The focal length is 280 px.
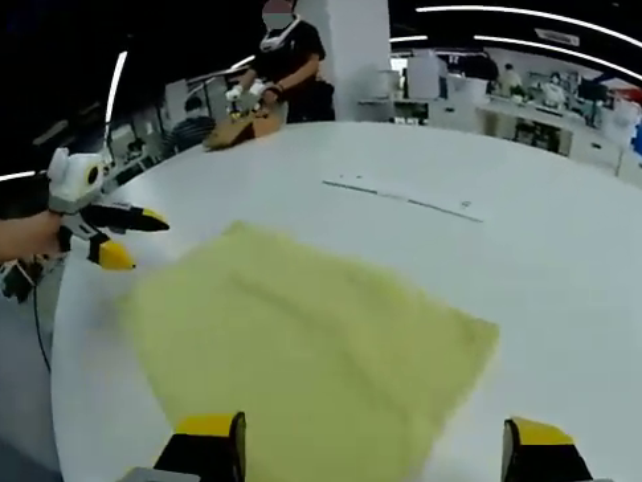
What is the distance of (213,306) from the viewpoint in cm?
26.8

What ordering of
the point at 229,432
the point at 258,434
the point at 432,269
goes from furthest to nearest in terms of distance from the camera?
the point at 432,269 → the point at 258,434 → the point at 229,432

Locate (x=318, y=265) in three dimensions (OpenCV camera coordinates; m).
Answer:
(-0.003, 0.025, 0.288)

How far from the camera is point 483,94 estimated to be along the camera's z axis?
1.88 meters

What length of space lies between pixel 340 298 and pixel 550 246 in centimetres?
25.8

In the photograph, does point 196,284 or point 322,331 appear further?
point 196,284

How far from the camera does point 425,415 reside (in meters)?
0.14

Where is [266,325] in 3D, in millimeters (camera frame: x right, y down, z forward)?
(-48, 71, 232)

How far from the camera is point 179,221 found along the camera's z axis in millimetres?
511

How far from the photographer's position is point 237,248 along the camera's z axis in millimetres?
356

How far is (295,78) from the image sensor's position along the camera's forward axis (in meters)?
1.27

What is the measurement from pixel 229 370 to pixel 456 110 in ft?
7.57

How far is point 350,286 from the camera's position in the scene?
9.89 inches

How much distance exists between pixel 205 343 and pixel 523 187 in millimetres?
530

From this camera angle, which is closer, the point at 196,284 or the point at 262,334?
the point at 262,334

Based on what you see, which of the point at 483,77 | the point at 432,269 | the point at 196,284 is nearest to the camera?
the point at 432,269

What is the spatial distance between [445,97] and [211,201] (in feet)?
7.27

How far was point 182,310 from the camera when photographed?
274 mm

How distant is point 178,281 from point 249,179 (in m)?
0.37

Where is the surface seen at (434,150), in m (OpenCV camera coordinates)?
(0.264, -0.230, 0.619)

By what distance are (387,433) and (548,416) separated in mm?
112

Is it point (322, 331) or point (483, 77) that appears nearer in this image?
point (322, 331)

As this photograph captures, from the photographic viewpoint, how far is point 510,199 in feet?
1.20
